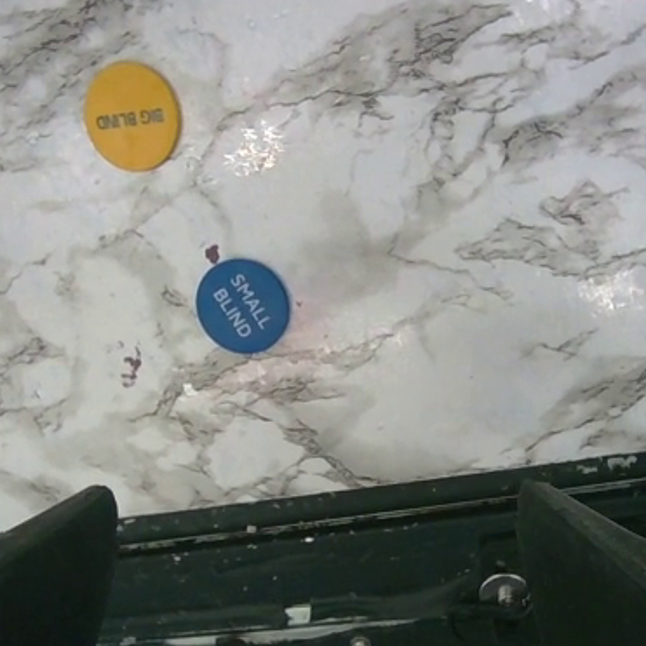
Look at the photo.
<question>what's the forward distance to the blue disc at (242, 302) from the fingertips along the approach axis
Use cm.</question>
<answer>18.4 centimeters.</answer>
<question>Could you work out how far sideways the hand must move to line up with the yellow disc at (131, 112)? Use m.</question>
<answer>0.093 meters left.</answer>
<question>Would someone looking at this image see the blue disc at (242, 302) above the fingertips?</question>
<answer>Yes.</answer>
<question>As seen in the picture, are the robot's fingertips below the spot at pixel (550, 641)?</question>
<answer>No.</answer>
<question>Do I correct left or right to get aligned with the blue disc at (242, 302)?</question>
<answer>Left.</answer>
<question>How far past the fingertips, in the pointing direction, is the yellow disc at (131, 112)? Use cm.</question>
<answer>23.4 centimeters.</answer>
